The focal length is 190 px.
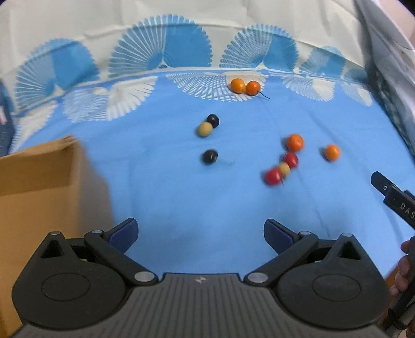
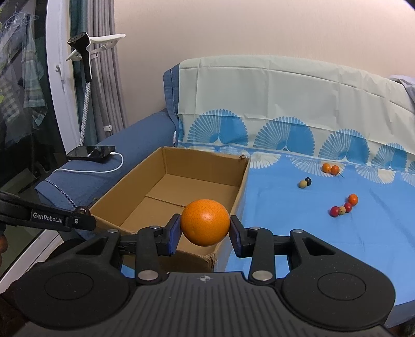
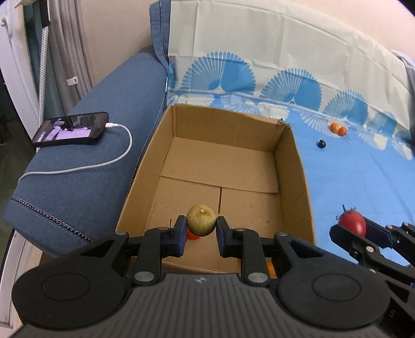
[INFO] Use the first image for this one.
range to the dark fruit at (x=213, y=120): 0.363 metres
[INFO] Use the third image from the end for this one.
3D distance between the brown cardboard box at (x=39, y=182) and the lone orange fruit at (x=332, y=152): 0.563 metres
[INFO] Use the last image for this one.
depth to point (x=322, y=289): 0.047 metres
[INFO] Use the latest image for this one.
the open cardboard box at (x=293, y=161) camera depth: 0.364 metres
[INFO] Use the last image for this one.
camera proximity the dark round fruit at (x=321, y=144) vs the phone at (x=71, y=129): the phone
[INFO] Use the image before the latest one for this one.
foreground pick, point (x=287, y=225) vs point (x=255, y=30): point (x=287, y=225)
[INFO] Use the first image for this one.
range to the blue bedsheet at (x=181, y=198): 0.304 metres
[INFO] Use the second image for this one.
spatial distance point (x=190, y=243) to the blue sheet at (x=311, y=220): 0.333 metres
